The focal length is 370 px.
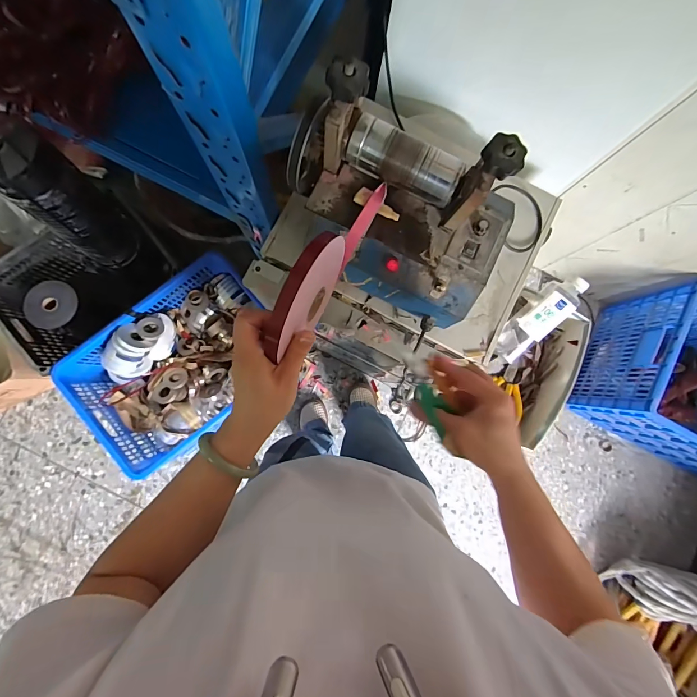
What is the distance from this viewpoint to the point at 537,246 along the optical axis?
634 millimetres

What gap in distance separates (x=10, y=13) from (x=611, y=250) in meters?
1.486

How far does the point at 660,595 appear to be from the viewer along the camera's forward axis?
129.6 centimetres

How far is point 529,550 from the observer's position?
0.362 m

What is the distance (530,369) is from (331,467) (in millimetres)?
531

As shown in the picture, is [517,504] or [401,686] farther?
[517,504]

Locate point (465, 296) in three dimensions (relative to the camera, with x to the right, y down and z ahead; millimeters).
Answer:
(157, -70, 492)

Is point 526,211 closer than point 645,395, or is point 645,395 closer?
point 526,211

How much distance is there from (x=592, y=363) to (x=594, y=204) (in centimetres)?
65.1

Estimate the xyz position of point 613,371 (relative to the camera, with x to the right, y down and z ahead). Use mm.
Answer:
(941, 81, 1305)

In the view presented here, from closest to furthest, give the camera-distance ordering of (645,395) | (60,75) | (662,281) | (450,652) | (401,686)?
(401,686) → (450,652) → (60,75) → (645,395) → (662,281)

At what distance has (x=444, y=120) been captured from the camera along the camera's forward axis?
25.55 inches

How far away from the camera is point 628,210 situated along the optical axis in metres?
1.013

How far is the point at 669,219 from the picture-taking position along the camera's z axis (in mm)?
967

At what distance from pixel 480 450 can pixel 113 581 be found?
14.35 inches

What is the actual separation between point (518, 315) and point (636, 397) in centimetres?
70.7

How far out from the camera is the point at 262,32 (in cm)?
41.5

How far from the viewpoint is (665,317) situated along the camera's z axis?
1.170 metres

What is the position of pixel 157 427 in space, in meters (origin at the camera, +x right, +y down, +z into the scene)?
(-0.624, 0.258, 1.202)

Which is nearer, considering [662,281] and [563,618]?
[563,618]

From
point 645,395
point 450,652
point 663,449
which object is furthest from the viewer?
point 663,449

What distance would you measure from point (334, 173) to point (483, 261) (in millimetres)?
220

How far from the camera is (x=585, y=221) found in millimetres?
1124
